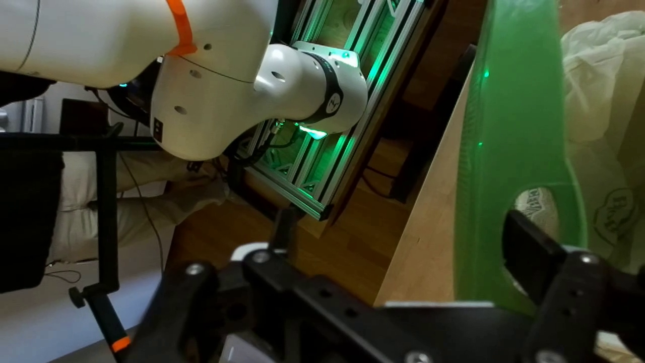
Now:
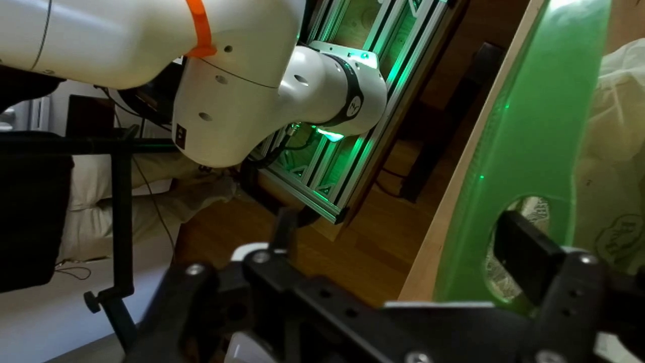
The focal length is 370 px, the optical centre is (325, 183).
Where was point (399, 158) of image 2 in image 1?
[387, 158]
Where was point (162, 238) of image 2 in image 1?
[153, 240]
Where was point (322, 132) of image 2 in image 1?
[305, 130]
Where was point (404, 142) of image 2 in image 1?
[390, 142]
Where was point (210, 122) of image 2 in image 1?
[186, 115]
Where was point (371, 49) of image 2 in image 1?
[352, 49]
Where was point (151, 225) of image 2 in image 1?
[142, 227]
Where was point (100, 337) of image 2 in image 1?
[94, 341]
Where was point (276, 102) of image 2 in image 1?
[252, 96]
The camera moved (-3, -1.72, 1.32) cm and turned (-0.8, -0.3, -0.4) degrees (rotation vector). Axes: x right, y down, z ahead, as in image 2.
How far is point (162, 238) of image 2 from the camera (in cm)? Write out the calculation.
Same point in image 1: (153, 240)
Lens distortion: small
With the camera's turn undone = (153, 240) rotated by (0.8, 0.3, 0.4) degrees = (155, 233)
Disparity in x = 155 - 162 = -7 px, too small to triangulate
Depth: about 218.6 cm
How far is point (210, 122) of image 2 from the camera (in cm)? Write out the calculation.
Same point in image 1: (186, 115)
Lens distortion: small
With the camera's turn undone = (186, 115) rotated by (0.8, 0.3, 0.4) degrees = (188, 109)
Disparity in x = 188 - 210 = -22 px
Pixels from centre = 188 - 325 = -137 px
Depth = (focal length * move right - pixels from centre * move ahead) / disparity = (370 * (-3) - (-137) * 1.32) / (-22) = (-1110 - (-180.84)) / (-22) = -929.16 / (-22) = 42.2 cm
